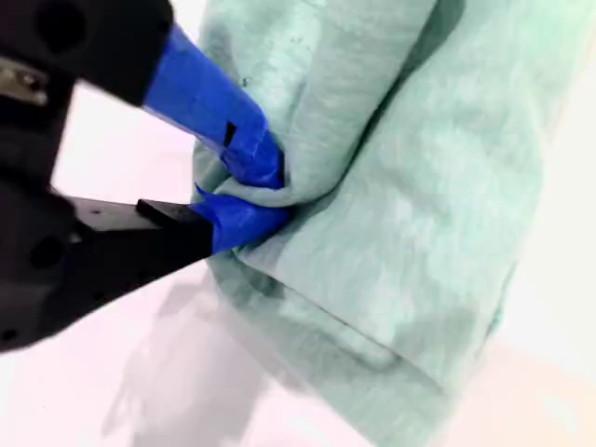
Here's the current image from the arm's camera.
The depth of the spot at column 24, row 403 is 252 mm.
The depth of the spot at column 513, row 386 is 103 mm.
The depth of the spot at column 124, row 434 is 190 mm.
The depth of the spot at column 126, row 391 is 197 mm.
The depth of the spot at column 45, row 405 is 238 mm.
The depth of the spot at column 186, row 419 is 168 mm.
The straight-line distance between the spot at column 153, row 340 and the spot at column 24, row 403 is 131 mm.
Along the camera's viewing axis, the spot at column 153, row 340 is 194 mm out.
